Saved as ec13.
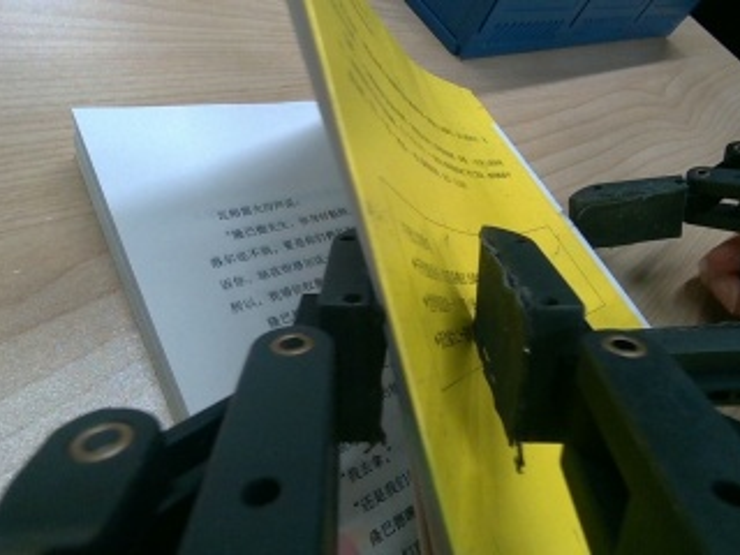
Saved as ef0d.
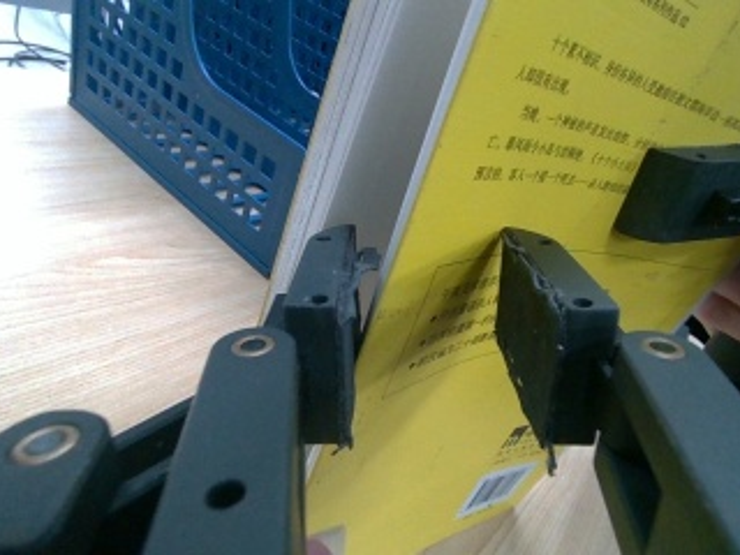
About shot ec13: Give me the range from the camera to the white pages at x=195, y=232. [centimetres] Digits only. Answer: 13.2
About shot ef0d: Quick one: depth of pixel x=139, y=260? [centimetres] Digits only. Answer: 29.8
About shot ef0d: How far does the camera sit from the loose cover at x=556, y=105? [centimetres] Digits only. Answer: 9.2
